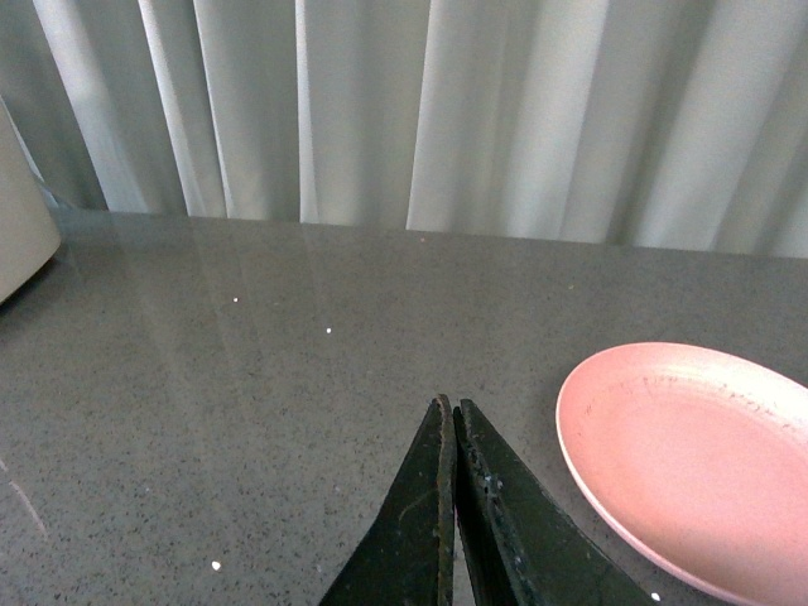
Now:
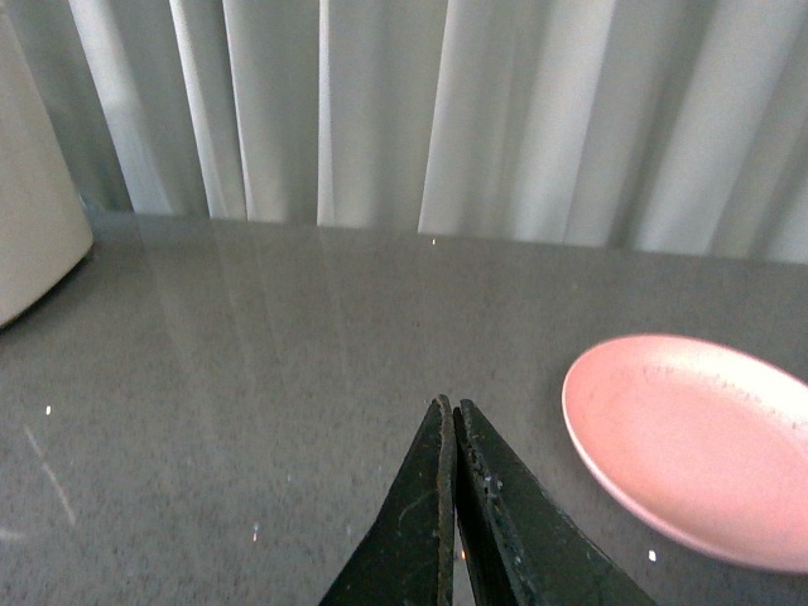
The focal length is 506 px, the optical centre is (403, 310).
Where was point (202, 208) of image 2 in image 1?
[180, 206]
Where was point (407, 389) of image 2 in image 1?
[388, 403]
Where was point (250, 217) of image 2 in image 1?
[230, 215]
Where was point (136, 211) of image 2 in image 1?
[111, 209]
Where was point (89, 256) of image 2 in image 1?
[55, 259]
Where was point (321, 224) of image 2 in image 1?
[304, 221]
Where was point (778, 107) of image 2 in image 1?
[788, 93]
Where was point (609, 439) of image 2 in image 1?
[607, 460]
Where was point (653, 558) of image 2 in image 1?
[657, 598]
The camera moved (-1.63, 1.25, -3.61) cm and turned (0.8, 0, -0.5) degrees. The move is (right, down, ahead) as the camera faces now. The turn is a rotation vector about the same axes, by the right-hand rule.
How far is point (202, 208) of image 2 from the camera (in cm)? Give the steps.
In image 1: (180, 206)
Lens distortion: small
With the camera's turn undone = (180, 206) rotated by (-0.8, 0, 0.5) degrees = (182, 211)
Parallax in x = 182 - 202 = -20 px
Pixels from centre = 182 - 403 = -221 px
Depth = (focal length * move right - pixels from centre * move ahead) / parallax = (506 * (-1.63) - (-221) * (-3.61)) / (-20) = (-824.78 - 797.81) / (-20) = -1622.59 / (-20) = 81.1 cm
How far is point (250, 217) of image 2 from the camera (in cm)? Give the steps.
In image 1: (230, 215)
Lens distortion: small
With the camera's turn undone = (230, 215) rotated by (-0.8, 0, 0.5) degrees = (231, 221)
Parallax in x = 231 - 250 = -19 px
Pixels from centre = 231 - 403 = -172 px
Depth = (focal length * move right - pixels from centre * move ahead) / parallax = (506 * (-1.63) - (-172) * (-3.61)) / (-19) = (-824.78 - 620.92) / (-19) = -1445.7 / (-19) = 76.1 cm
